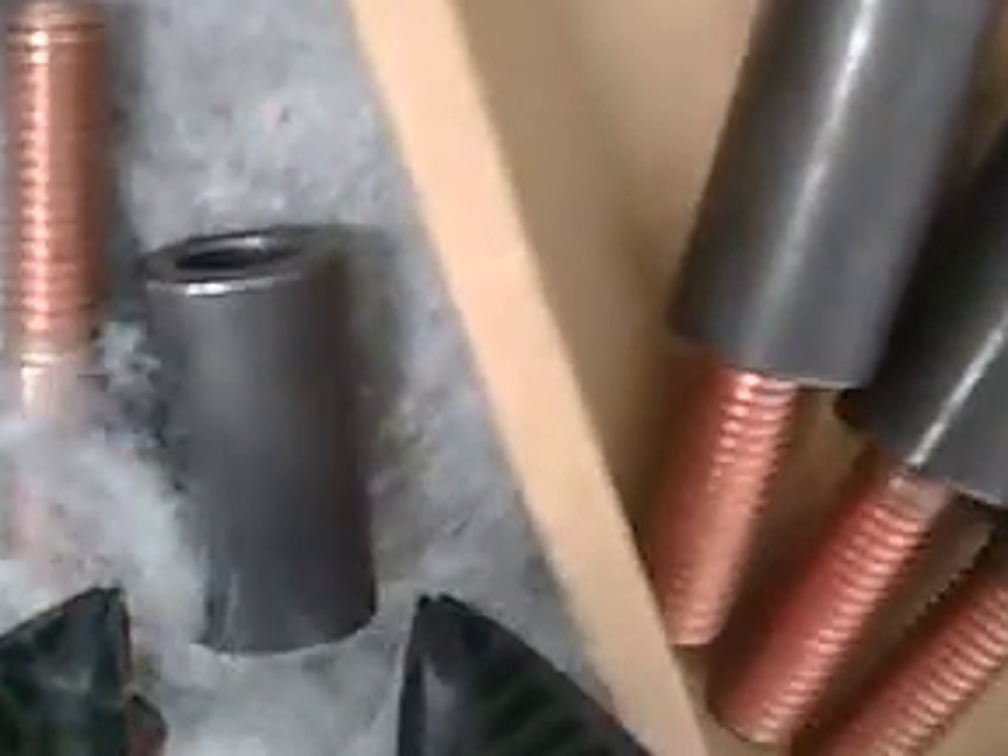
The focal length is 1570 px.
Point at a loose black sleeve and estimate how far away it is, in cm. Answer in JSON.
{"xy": [260, 425], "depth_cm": 13.4}
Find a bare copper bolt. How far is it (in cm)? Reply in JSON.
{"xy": [50, 215], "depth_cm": 13.7}
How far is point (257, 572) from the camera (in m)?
0.138
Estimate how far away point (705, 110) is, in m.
0.148
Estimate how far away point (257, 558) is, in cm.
13.8
